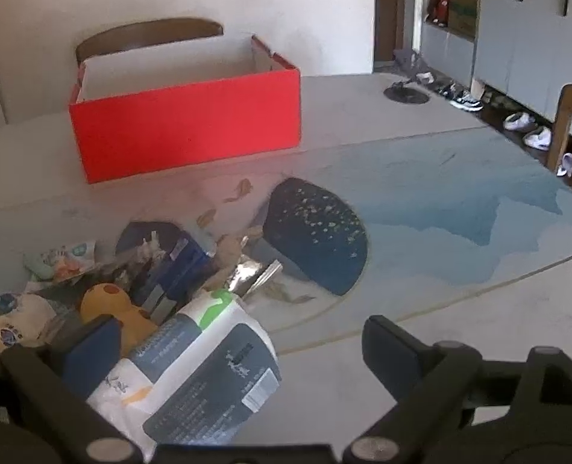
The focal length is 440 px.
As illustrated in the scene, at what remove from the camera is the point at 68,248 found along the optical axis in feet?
1.337

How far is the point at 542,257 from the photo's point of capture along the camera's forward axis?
0.407 meters

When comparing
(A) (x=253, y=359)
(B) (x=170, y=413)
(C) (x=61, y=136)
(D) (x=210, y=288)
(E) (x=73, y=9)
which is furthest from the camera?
(E) (x=73, y=9)

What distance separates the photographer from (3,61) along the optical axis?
3.699ft

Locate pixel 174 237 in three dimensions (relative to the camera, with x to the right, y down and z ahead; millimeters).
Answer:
(-110, 6, 437)

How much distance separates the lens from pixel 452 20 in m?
2.639

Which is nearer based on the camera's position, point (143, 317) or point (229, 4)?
point (143, 317)

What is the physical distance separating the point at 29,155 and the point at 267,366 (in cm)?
53.6

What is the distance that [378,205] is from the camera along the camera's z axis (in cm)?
48.1

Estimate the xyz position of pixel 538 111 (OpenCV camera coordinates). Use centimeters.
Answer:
(144.2, -66.2, 218.8)

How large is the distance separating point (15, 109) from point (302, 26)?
3.252 ft

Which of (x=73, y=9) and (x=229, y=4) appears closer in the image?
(x=73, y=9)

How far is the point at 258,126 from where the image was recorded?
21.62 inches

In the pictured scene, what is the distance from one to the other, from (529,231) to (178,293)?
1.211 feet

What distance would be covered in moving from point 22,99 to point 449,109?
125.7 cm

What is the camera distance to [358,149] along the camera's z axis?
0.584 meters

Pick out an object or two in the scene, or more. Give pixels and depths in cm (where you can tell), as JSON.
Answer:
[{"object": "wipes pack", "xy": [194, 377], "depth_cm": 24.9}, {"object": "toy", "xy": [116, 308]}]

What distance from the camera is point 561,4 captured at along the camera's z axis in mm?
1759
